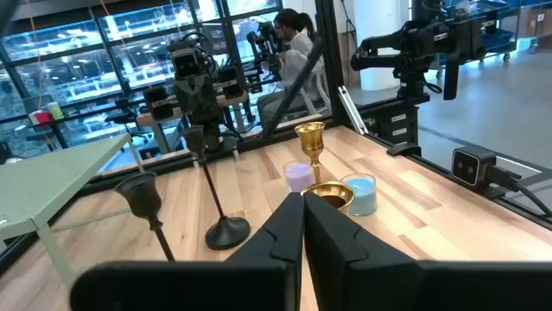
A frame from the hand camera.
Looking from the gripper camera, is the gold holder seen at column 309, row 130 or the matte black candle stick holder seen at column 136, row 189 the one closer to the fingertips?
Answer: matte black candle stick holder
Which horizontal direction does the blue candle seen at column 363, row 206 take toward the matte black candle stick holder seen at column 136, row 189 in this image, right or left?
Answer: left
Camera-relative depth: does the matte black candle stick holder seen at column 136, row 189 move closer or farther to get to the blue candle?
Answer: farther
